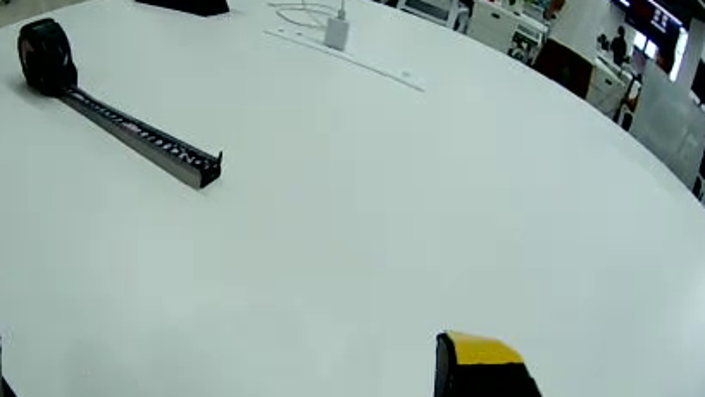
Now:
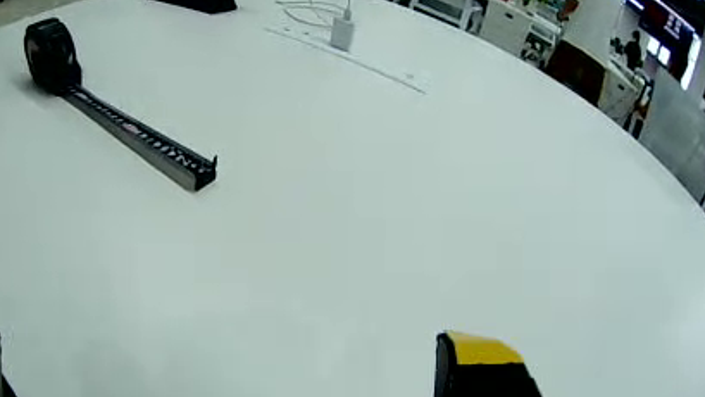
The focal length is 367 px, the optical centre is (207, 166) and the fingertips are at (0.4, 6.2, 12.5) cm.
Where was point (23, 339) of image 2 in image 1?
[22, 340]
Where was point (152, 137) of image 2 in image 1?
[153, 135]
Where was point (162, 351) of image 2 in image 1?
[162, 351]
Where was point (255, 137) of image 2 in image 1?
[256, 134]
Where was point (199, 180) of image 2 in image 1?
[204, 176]
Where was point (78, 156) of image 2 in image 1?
[77, 156]
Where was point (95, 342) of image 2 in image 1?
[94, 342]
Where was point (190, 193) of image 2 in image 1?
[195, 190]
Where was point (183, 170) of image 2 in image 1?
[187, 167]
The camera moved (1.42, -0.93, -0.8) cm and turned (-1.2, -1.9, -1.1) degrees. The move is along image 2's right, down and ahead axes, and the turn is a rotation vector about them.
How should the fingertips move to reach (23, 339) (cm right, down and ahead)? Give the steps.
Same point in image 1: (22, 340)
Lens distortion: too large to triangulate
Depth by eye ≈ 19.5 cm
Right of the camera ≈ -11.8 cm
Down from the camera ≈ 11.0 cm
From the fingertips = (right, down, depth) − fingertips = (-11.8, 11.0, 19.5) − (0.4, 6.2, 12.5) = (-12.2, 4.8, 7.0) cm
Would closing now pinch that exact spot? no
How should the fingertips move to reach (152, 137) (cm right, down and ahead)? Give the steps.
Same point in image 1: (153, 135)
Lens distortion: small
Without the rotation = (153, 135) rotated by (1.2, 1.9, 1.1) degrees = (166, 126)
Disparity in x = 166 − 152 = 14 px
Pixels from centre = 166 − 207 = -41 px
Depth = (focal length × move right − pixels from centre × move ahead) / disparity = (367 × 1.42 − (-41) × (-0.8)) / 14 = (521.14 − 32.8) / 14 = 488.34 / 14 = 34.9 cm
Right of the camera = (x − centre x) × depth / focal length = (152 − 207) × 34.9 / 367 = -5.2 cm
Down from the camera = (y − centre y) × depth / focal length = (137 − 166) × 34.9 / 367 = -2.8 cm
From the fingertips = (right, down, depth) − fingertips = (-5.2, -2.8, 34.9) − (0.4, 6.2, 12.5) = (-5.6, -9.0, 22.4) cm
Would closing now pinch that exact spot? no
